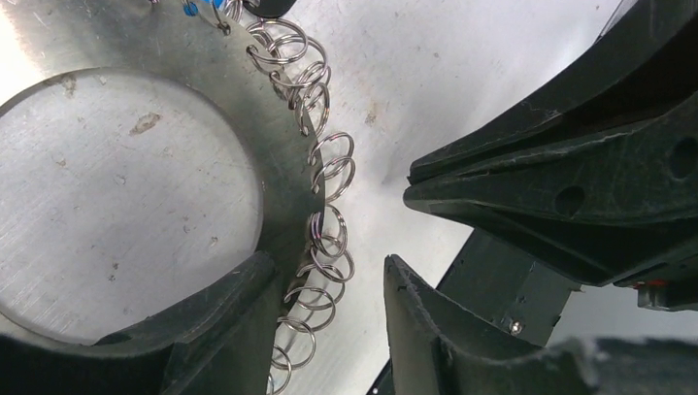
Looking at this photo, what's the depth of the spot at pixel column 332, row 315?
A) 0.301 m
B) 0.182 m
B) 0.182 m
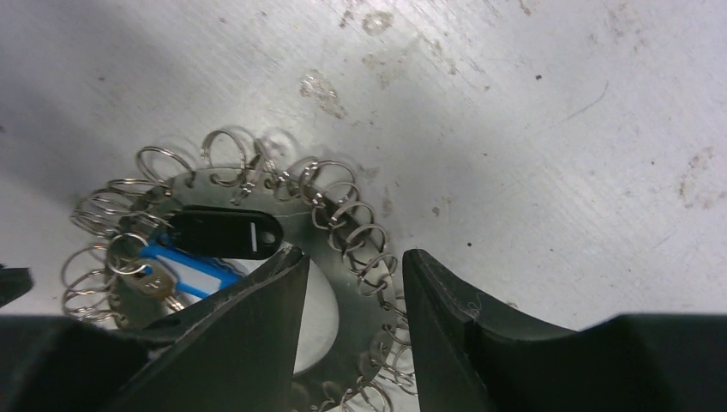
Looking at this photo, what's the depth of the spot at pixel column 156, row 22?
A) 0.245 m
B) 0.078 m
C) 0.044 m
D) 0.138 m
D) 0.138 m
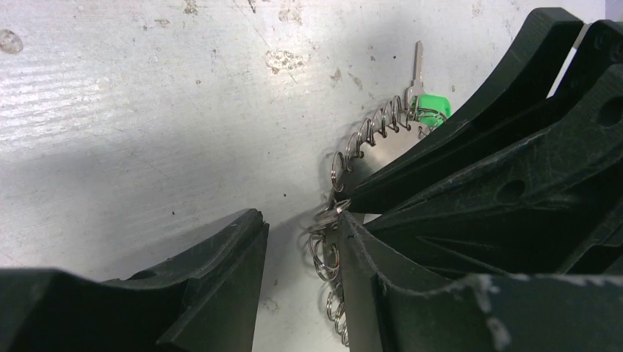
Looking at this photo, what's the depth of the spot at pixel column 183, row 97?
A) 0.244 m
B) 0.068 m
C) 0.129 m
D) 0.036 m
C) 0.129 m
